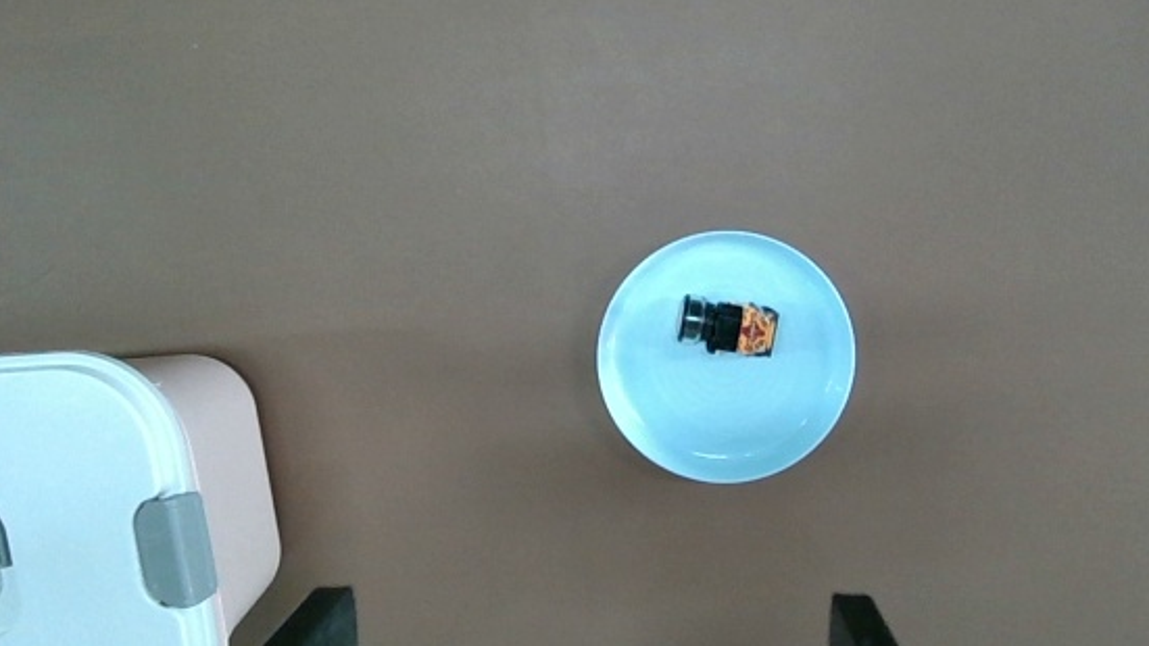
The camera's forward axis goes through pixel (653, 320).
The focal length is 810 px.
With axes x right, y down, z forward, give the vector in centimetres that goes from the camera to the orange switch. (5.6, 0.3, 57.0)
